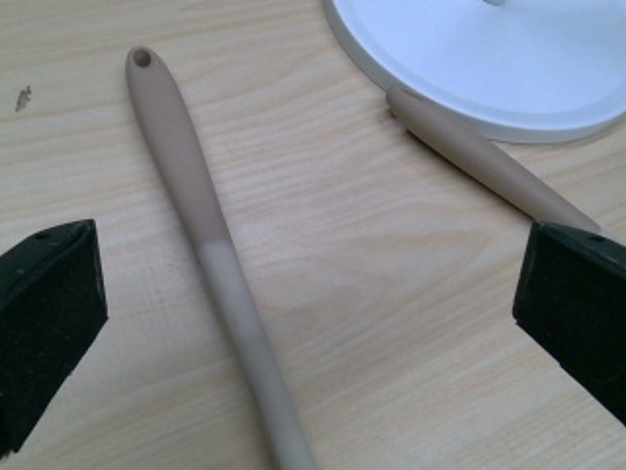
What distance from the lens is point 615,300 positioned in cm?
7.5

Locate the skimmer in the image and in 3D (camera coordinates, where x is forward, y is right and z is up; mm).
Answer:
(208, 245), at (168, -42, -4)

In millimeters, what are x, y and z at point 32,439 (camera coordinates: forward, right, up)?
(142, -100, -73)

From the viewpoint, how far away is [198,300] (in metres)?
0.174

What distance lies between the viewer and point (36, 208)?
0.176 meters

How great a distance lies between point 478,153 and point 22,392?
0.205 m

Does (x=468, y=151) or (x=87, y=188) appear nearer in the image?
(x=87, y=188)

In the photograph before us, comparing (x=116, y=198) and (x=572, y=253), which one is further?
(x=116, y=198)

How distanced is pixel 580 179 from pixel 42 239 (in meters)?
0.255

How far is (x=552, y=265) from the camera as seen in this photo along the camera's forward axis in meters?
0.087

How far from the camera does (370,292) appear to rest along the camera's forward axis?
0.190 metres

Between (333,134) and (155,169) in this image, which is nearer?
(155,169)

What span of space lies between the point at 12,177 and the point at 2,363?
15.8 centimetres

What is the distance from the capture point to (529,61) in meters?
0.255

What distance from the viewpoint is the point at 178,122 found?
0.625ft

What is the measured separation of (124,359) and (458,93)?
0.689 feet

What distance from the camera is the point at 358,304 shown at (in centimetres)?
18.7

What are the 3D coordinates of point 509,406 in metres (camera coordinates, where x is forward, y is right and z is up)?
(0.181, 0.081, -0.071)
